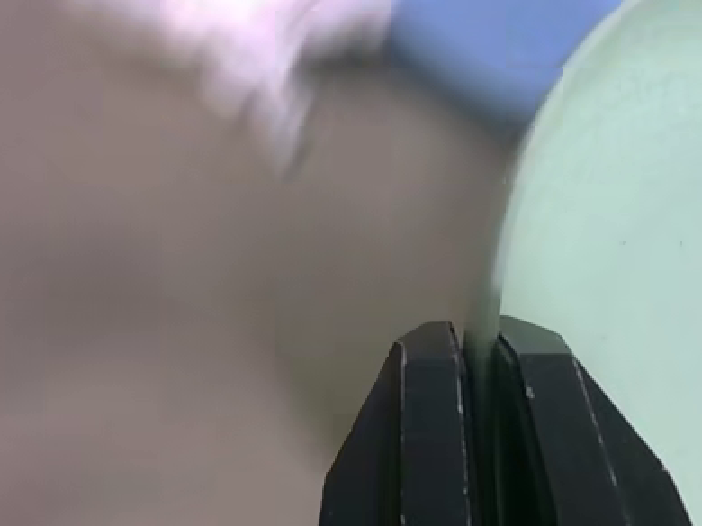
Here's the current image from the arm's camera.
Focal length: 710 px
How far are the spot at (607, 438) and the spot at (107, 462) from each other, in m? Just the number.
0.099
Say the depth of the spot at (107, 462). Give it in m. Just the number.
0.136
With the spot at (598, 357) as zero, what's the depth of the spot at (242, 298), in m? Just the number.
0.036
